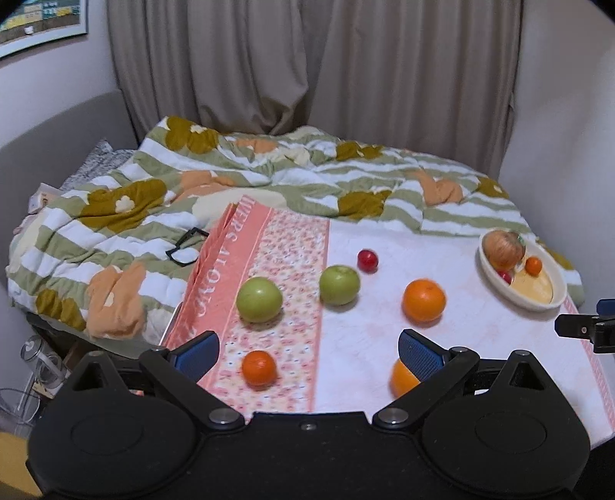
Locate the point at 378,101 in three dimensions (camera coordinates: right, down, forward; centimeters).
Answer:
(36.2, -86.0, 126.9)

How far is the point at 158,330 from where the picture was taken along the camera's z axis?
0.600m

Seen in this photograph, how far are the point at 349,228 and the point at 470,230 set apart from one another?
573 mm

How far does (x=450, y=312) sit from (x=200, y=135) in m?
1.072

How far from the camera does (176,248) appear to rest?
735 mm

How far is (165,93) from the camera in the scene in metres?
1.200

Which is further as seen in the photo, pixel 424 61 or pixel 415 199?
pixel 424 61

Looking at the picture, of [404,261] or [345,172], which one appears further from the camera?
[345,172]

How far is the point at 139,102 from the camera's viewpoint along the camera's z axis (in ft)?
3.938

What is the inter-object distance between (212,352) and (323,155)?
45.00 inches

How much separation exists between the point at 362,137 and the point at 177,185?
1.019 m

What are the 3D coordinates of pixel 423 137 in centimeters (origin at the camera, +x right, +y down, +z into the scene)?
(62.9, -71.8, 137.1)

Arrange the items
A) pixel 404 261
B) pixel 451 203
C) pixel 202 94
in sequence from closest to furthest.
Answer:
pixel 404 261 < pixel 451 203 < pixel 202 94

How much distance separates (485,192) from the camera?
1.029m

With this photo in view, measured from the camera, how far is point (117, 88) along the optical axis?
3.665ft

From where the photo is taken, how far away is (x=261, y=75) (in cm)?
111.9

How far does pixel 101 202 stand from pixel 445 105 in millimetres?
1612

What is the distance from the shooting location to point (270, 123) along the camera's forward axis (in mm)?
1347

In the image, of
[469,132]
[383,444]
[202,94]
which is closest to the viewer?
[383,444]

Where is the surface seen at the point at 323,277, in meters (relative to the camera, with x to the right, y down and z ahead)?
(0.018, 0.011, 0.352)

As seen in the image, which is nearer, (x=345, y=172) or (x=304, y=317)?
(x=304, y=317)

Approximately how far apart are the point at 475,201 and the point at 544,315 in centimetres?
74.1

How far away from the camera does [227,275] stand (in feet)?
1.318
